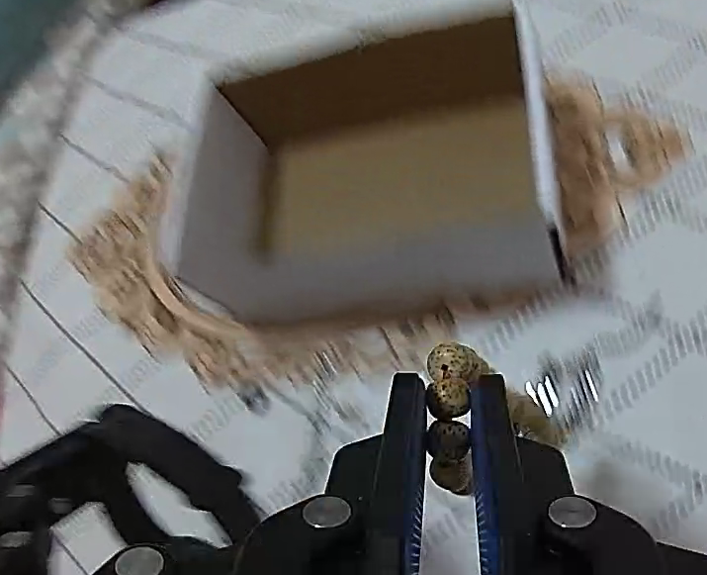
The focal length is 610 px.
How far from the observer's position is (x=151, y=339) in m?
0.363

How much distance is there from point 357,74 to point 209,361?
179 mm

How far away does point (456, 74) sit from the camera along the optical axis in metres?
0.313

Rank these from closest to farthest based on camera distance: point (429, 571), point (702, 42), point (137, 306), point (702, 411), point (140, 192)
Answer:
1. point (702, 411)
2. point (429, 571)
3. point (702, 42)
4. point (137, 306)
5. point (140, 192)

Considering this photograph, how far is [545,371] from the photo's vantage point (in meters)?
0.266

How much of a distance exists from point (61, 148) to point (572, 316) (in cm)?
43.5

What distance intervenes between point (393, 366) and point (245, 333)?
0.090 meters

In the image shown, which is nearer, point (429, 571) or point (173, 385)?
point (429, 571)

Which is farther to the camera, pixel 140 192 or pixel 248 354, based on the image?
pixel 140 192

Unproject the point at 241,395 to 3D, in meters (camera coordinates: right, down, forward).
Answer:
(-0.061, 0.058, 0.325)

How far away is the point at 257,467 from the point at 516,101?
240mm

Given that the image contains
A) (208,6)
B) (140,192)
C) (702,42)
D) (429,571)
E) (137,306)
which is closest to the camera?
(429,571)

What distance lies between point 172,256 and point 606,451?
0.220 m

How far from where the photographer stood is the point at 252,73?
323mm

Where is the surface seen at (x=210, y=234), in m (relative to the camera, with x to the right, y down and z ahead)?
(-0.077, -0.028, 0.321)

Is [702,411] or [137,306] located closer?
[702,411]

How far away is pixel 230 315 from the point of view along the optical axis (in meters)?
0.346

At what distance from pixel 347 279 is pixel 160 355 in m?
0.140

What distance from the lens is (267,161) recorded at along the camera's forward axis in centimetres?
37.3

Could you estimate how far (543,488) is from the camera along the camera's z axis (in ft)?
0.283

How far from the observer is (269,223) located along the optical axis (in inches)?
14.03

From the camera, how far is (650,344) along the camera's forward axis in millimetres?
250

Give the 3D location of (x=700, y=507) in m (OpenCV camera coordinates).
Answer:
(0.143, 0.097, 0.217)
